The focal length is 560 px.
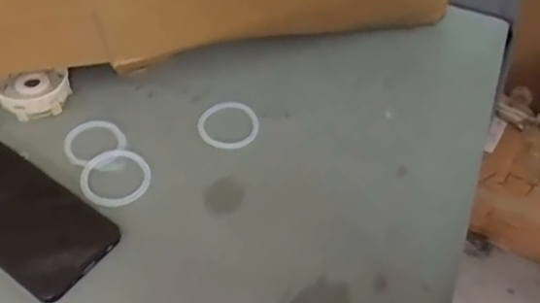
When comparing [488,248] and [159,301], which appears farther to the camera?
[488,248]

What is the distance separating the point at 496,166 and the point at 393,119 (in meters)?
0.70

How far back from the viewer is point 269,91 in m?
0.62

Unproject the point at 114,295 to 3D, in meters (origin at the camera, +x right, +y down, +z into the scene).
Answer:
(-0.113, 0.105, 0.408)

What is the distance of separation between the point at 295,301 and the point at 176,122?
0.685 ft

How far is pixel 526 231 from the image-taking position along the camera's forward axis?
50.78 inches

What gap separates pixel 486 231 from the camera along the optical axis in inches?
52.46

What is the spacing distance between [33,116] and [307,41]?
0.28 meters

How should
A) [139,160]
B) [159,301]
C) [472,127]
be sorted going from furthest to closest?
1. [472,127]
2. [139,160]
3. [159,301]

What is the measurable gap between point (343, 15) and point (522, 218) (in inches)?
25.87

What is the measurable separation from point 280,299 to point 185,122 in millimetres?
196

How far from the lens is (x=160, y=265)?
0.43 metres

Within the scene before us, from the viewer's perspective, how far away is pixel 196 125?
1.752ft

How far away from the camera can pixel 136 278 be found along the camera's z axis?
42.1cm

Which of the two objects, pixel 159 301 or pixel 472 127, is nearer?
pixel 159 301

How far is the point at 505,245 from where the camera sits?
1343mm

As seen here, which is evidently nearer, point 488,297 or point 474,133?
point 474,133

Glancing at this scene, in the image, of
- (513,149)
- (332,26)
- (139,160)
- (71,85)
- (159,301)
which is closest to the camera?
(159,301)

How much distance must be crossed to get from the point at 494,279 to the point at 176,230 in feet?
3.36

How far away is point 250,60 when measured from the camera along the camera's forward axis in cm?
63.0

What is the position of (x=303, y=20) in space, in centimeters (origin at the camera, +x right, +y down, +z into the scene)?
(6.2, -24.1, 103.8)

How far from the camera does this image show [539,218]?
1.24 m

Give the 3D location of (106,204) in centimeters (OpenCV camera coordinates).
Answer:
(-13.8, 4.4, 47.2)
